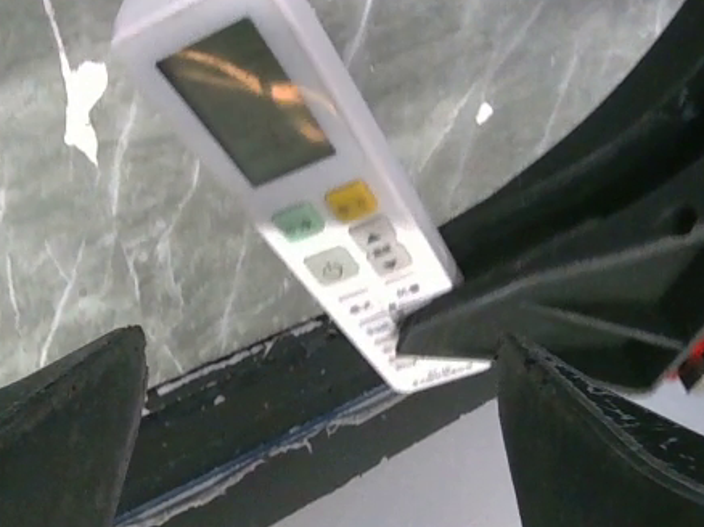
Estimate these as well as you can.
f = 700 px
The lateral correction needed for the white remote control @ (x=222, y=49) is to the left.
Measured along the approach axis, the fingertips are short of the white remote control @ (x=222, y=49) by 33 millimetres.
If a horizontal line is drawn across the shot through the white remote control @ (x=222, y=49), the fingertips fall below it.
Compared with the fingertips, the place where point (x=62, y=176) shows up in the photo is higher.
